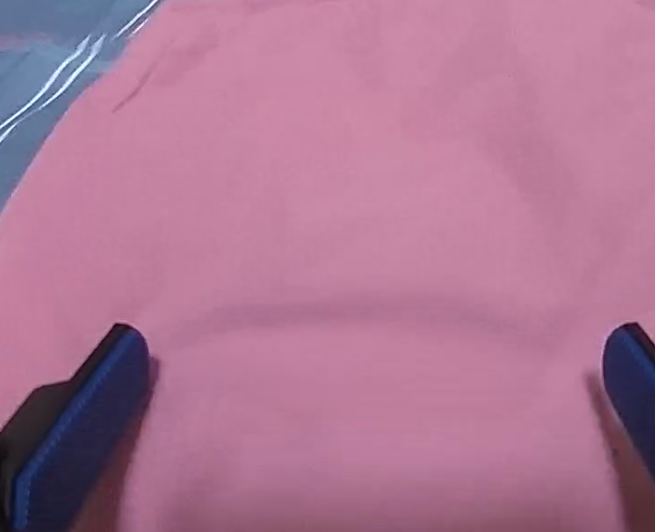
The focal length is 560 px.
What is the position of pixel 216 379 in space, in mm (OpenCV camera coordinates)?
(-25, 26, 124)

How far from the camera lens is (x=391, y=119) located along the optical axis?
17.6cm

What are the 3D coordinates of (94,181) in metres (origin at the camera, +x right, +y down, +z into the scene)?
(-0.075, -0.025, 0.167)

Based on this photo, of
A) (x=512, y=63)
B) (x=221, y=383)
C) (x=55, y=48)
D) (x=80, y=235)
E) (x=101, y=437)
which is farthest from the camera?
(x=55, y=48)

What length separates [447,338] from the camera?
0.127 meters

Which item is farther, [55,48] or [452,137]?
[55,48]

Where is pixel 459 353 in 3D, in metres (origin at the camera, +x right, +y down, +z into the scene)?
(0.030, 0.020, 0.125)

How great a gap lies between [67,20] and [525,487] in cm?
43.4

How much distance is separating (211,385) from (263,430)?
0.017m

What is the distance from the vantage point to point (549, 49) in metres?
0.192

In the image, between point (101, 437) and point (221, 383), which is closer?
point (101, 437)

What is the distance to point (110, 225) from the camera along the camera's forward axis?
6.12 inches

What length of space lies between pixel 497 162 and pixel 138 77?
5.54 inches

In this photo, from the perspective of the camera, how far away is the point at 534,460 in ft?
0.349

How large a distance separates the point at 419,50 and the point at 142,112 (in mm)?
106

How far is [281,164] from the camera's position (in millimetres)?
168

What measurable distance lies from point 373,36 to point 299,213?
92 millimetres

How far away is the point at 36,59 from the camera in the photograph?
329mm

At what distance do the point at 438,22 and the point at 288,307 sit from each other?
0.452 ft

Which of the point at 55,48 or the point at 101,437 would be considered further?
the point at 55,48

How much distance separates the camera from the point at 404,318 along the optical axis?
0.130 meters

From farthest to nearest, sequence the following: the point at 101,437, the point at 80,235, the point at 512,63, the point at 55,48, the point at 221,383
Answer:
the point at 55,48 > the point at 512,63 > the point at 80,235 > the point at 221,383 > the point at 101,437

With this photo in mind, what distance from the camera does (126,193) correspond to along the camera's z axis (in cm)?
16.4
